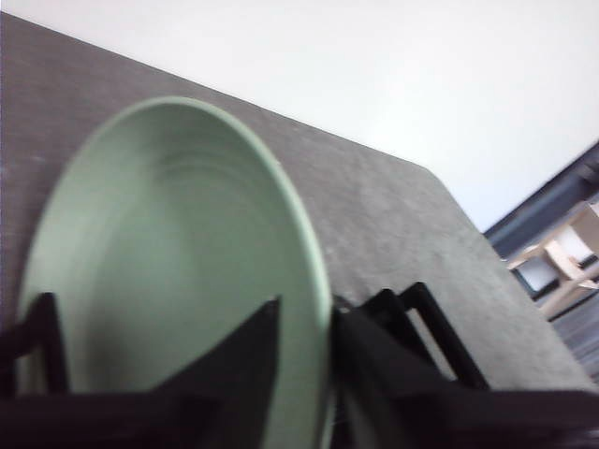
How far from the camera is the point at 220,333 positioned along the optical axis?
184 millimetres

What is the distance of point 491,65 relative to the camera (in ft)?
2.66

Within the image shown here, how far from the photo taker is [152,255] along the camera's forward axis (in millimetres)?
215

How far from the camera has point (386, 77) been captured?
2.371 feet

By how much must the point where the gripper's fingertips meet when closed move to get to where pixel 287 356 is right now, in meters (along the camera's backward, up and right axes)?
(-0.008, -0.017, -0.006)

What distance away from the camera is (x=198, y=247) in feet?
0.64

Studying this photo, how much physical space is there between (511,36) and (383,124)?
0.27 meters

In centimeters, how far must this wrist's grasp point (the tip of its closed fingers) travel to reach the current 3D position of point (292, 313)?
1.6

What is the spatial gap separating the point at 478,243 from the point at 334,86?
46.9cm

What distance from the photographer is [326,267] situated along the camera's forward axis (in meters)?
0.51

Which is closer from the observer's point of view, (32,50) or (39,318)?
(39,318)

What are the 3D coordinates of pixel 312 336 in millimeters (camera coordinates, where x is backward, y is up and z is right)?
(-129, -34, 2)

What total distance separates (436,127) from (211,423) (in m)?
0.91

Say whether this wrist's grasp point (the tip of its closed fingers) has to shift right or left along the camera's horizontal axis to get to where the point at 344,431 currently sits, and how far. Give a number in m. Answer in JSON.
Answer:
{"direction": "right", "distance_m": 0.028}

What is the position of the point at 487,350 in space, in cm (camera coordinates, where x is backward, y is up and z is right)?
(-61.7, -18.1, 26.0)

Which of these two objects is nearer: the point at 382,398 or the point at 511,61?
the point at 382,398

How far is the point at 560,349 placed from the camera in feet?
2.62

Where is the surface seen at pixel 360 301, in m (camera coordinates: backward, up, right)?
(-0.505, -0.091, 0.064)

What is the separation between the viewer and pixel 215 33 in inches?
21.46

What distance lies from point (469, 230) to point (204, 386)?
3.030 feet

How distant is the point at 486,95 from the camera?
878 millimetres

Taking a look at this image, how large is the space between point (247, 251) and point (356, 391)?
0.281 feet

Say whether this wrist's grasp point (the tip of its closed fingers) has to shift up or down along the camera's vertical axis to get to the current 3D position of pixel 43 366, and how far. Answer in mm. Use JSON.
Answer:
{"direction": "down", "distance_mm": 42}

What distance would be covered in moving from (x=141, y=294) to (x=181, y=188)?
0.196ft

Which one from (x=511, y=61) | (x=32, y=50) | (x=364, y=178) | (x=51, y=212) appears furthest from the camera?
(x=511, y=61)

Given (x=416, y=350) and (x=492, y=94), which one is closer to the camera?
(x=416, y=350)

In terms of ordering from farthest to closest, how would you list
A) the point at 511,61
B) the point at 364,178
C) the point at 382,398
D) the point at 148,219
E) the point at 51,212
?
the point at 511,61, the point at 364,178, the point at 51,212, the point at 148,219, the point at 382,398
